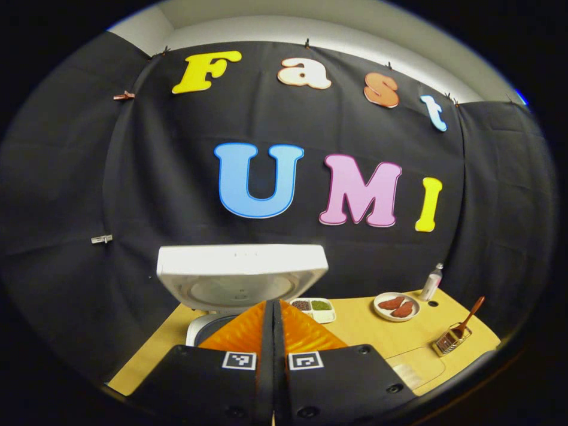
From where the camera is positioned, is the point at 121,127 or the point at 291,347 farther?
the point at 121,127

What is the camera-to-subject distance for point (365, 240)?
2.490ft

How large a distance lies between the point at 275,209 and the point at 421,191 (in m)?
0.719

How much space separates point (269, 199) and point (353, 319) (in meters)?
0.606

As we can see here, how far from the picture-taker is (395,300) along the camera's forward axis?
61.7 centimetres

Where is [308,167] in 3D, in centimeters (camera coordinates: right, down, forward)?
(9.9, -20.3, 73.4)

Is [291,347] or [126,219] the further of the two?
[126,219]

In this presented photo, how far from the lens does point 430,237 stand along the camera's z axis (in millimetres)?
776

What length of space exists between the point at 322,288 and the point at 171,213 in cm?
74.2

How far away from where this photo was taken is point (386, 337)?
0.422 m

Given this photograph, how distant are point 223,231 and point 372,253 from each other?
64.7cm

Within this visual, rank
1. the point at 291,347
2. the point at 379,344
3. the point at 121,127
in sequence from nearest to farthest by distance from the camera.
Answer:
the point at 291,347 < the point at 379,344 < the point at 121,127

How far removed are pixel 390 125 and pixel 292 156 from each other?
0.517m

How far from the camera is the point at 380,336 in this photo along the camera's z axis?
1.429 ft

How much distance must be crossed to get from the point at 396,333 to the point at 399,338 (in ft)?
0.109

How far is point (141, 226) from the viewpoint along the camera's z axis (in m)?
0.661

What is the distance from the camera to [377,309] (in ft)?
1.870

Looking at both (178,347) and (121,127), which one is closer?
(178,347)

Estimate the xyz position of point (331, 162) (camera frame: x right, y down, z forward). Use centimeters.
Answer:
(19.4, -23.0, 72.9)

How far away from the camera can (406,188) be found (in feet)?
2.458

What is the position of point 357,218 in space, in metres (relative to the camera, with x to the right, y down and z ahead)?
(0.301, 0.025, 0.748)

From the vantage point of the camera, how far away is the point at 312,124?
0.707 meters

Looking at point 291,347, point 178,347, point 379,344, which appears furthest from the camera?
point 379,344
